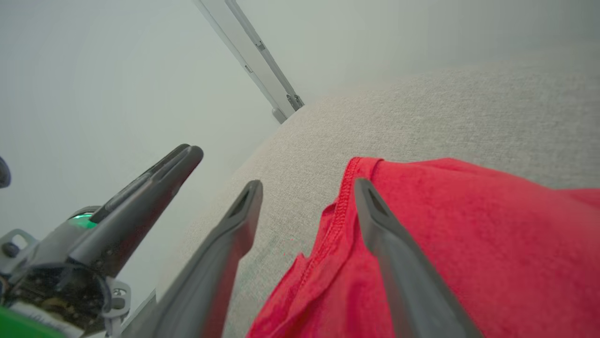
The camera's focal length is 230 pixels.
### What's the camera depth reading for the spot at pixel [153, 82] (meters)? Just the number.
0.746

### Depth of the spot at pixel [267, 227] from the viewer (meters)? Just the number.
0.261

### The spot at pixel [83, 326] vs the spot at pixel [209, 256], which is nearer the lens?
spot at pixel [209, 256]

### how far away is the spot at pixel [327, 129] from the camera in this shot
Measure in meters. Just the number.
0.345

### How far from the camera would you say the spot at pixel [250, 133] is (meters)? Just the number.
1.025

